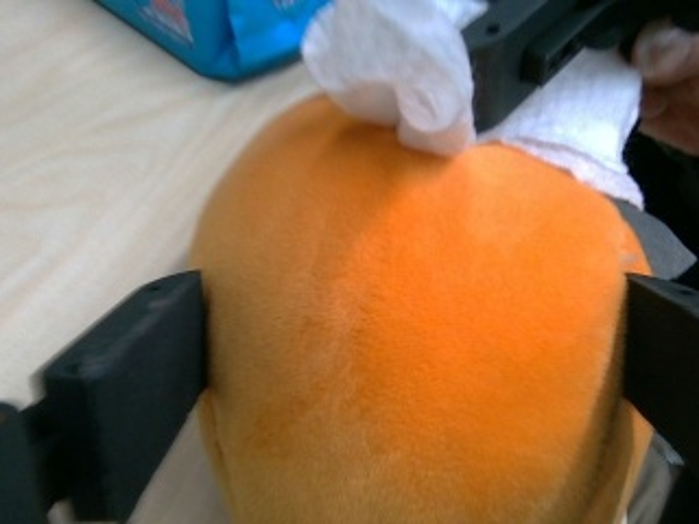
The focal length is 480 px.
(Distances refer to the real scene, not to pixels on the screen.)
* **distance from the spot at pixel (x=571, y=322) to the spot at pixel (x=186, y=164):** 18 centimeters
* **the spot at pixel (x=186, y=164) depth value:** 21 centimeters
* **range to the spot at pixel (x=136, y=204):** 19 centimeters
* **z offset the spot at pixel (x=595, y=140) from the spot at pixel (x=394, y=389):** 3 centimeters
* **the spot at pixel (x=311, y=457) → the spot at pixel (x=634, y=429) length:** 6 centimeters
